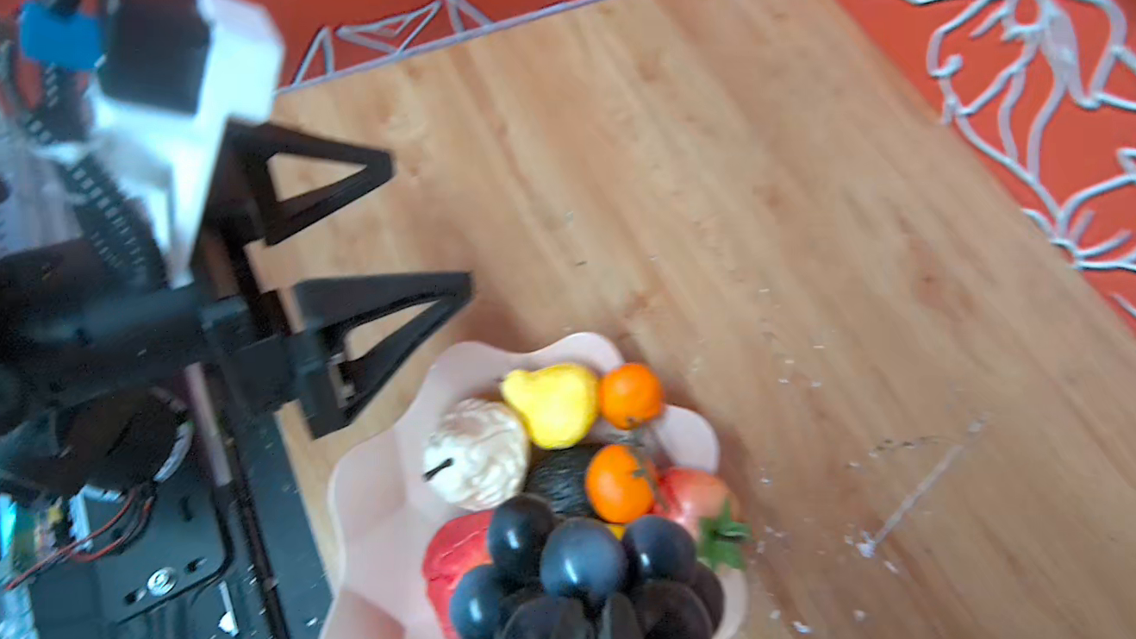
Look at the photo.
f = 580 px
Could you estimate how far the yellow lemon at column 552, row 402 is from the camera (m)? ~0.369 m
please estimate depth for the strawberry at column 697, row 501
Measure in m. ~0.341 m
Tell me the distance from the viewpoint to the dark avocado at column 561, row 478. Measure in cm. ~37.1 cm
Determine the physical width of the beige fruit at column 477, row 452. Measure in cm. ~6.4 cm
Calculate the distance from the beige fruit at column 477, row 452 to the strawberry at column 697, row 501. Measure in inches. ~5.1 in
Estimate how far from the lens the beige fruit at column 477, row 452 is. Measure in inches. ~13.0 in
